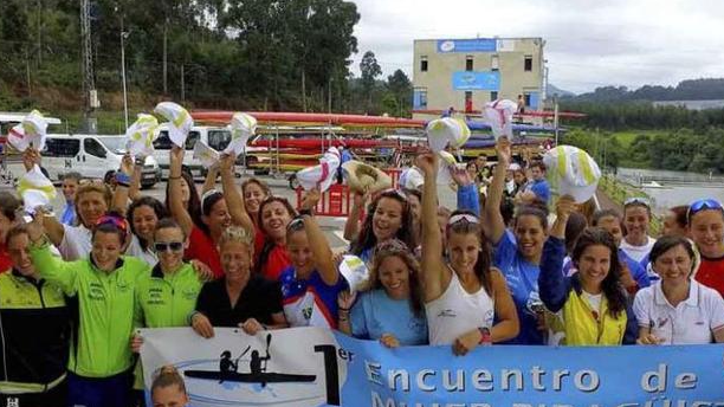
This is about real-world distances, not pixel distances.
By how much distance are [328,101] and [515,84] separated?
21434 millimetres

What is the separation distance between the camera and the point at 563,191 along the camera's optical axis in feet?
11.0

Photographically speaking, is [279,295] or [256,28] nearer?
[279,295]

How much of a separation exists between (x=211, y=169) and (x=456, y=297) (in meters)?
2.64

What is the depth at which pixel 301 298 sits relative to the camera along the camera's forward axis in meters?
3.47

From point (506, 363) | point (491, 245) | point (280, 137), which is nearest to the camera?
point (506, 363)

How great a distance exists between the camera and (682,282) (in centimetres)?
311

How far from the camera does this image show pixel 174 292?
137 inches

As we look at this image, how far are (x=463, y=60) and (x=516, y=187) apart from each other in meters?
62.6

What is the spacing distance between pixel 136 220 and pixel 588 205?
129 inches

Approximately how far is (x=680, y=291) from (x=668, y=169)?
66909 millimetres

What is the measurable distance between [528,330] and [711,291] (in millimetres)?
903

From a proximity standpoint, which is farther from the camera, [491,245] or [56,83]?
[56,83]

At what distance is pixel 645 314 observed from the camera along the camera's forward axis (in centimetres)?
319

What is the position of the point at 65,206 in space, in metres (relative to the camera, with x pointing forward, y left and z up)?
(5.83, 2.60, -0.03)

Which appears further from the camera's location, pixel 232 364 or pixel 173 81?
pixel 173 81

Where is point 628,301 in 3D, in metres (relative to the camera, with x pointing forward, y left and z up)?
(3.21, -1.32, -0.48)

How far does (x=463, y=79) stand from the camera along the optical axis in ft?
246

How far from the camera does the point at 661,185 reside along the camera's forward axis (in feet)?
113

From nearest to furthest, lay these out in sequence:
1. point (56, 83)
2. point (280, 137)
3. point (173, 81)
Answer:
point (280, 137)
point (56, 83)
point (173, 81)

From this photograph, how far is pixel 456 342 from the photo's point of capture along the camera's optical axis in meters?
3.11

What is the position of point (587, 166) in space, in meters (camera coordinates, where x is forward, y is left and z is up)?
(3.34, -1.15, 0.19)

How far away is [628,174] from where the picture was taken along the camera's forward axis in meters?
42.5
